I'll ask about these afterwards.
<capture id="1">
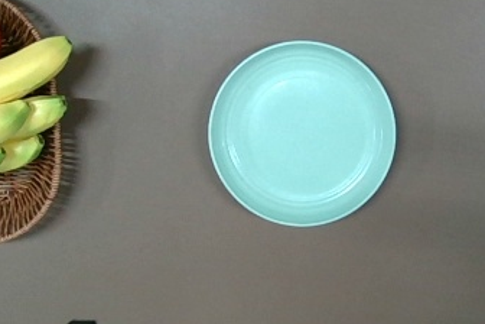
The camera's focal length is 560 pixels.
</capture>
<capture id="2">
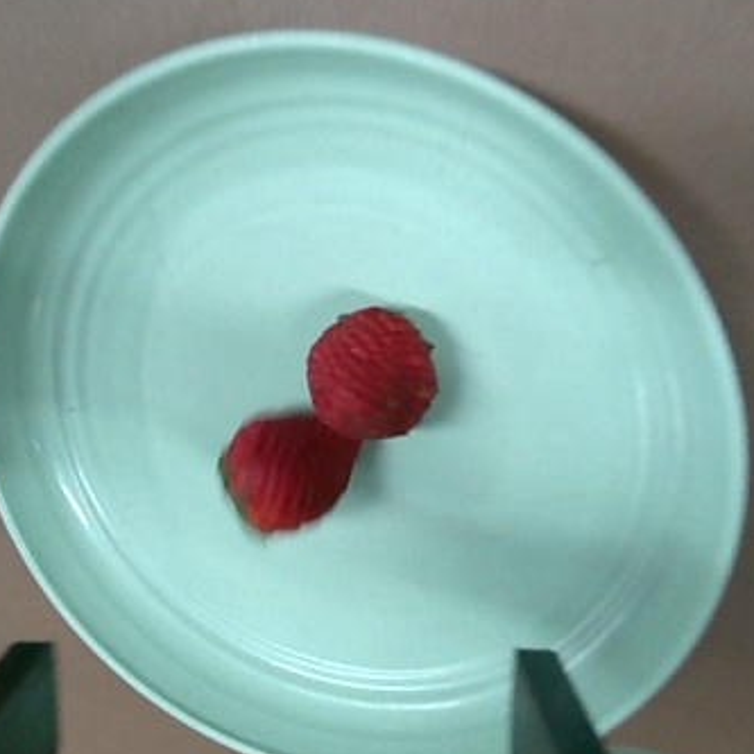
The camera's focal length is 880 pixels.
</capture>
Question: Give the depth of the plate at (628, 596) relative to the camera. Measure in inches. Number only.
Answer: 8.4

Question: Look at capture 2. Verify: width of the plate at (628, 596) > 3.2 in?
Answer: yes

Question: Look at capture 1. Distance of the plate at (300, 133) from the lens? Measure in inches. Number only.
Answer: 24.1

